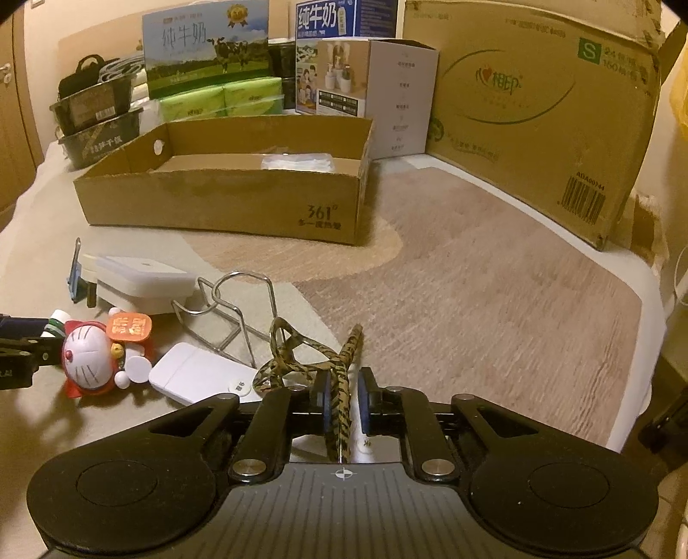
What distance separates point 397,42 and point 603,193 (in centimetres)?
32.2

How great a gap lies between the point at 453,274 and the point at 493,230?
10.5 cm

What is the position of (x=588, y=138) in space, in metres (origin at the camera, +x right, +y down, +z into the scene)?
(0.283, -0.185, 0.257)

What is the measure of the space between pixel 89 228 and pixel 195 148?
215 millimetres

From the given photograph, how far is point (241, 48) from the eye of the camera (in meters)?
0.497

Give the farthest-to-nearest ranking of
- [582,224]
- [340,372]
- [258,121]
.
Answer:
[258,121]
[582,224]
[340,372]

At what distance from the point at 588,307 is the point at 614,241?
0.655 feet

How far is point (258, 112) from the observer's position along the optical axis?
57.1cm

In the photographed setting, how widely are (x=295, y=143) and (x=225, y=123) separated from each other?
0.365 ft

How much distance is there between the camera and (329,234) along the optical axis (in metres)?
0.272

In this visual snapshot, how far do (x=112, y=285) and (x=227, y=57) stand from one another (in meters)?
0.600

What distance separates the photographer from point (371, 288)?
0.241 metres

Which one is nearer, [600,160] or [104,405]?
[104,405]

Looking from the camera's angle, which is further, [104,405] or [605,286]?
[605,286]

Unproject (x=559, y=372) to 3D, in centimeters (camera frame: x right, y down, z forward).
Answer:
(15.4, 5.3, 18.8)

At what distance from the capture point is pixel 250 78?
558mm

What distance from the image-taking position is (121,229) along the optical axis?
290 millimetres

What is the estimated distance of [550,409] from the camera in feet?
0.548

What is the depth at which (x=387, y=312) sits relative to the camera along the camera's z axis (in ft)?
0.739

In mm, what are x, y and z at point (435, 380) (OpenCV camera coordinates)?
(56, 50, 186)

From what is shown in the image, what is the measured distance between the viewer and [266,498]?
0.157 ft

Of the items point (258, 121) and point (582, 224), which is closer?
point (582, 224)

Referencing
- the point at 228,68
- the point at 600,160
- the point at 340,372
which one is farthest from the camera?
the point at 228,68
